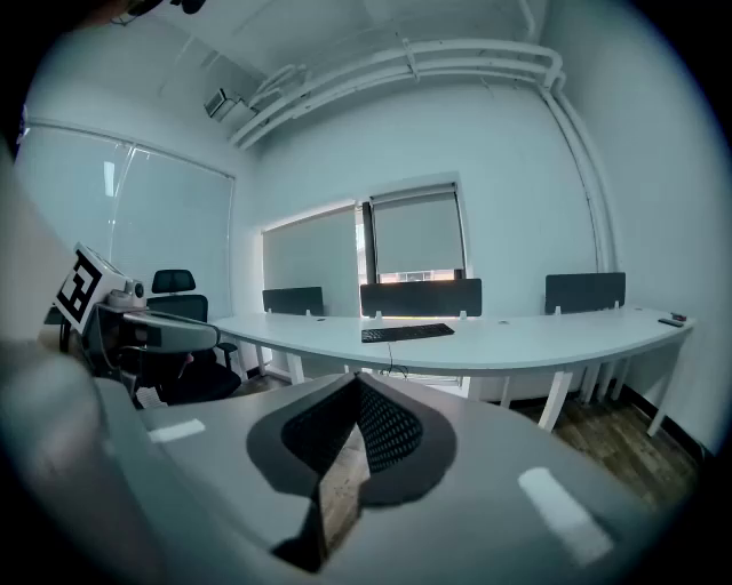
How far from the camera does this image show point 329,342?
0.777 m

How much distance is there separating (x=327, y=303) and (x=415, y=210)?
3.602ft

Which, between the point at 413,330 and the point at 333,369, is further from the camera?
the point at 333,369

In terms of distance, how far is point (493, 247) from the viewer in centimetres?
94.4

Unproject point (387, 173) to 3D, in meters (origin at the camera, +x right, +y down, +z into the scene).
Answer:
(0.171, -0.887, 1.156)

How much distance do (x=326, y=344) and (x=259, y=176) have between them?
2.205 meters

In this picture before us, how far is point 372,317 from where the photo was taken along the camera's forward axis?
1.206m

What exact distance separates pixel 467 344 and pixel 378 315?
2.149 ft

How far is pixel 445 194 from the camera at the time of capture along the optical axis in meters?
1.199

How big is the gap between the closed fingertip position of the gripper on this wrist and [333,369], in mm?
1653

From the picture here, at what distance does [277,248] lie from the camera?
5.835 feet

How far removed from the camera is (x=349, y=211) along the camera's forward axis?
1440 millimetres

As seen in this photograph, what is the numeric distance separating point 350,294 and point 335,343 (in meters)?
0.732

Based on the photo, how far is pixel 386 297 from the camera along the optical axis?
1.154m

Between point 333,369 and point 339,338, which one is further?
point 333,369

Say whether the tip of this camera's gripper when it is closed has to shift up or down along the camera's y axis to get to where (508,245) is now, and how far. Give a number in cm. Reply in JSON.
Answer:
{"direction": "up", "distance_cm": 34.4}

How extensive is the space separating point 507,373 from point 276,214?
6.806 feet

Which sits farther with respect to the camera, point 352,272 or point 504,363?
point 352,272

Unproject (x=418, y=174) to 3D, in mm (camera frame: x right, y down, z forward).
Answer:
(384, -836, 1079)

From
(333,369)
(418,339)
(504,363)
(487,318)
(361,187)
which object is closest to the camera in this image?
(504,363)

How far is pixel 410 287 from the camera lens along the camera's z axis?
1.089m

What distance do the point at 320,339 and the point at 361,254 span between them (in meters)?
0.906

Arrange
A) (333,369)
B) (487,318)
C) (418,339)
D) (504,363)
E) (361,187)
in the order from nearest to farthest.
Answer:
(504,363)
(418,339)
(487,318)
(361,187)
(333,369)

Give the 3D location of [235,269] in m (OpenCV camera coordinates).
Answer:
(-1.394, -0.228, 1.602)

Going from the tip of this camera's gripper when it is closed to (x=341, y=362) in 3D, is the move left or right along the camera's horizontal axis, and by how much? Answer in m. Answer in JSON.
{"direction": "left", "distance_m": 0.088}

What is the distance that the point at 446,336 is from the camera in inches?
28.67

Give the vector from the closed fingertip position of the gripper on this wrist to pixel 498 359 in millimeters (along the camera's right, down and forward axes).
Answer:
(446, 175, 357)
